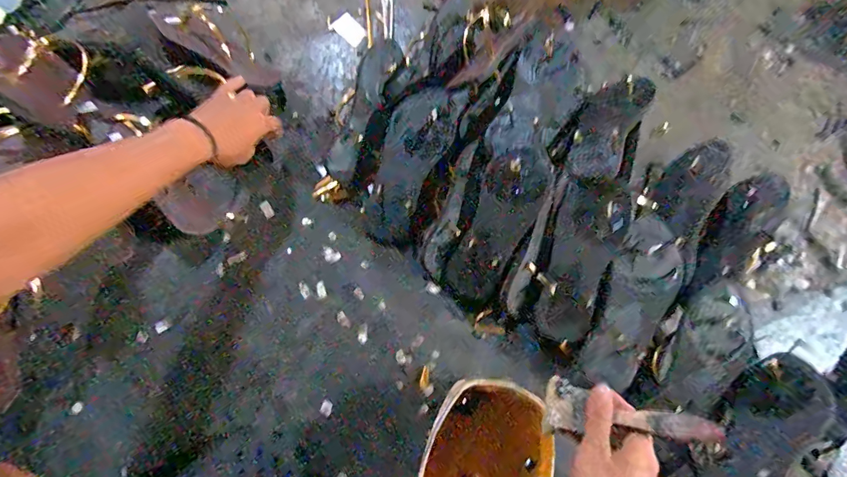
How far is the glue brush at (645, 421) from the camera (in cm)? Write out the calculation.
Edges: (546, 387), (725, 438)
Actual span across the line of sight ≈ 17.4 cm
Span in the image = √((725 − 546)² + (438 − 387)²) = 186 px
Focal length ≈ 410 px
Depth = focal length × actual span / span in the image = 410 × 17.4 / 186 = 38.4 cm
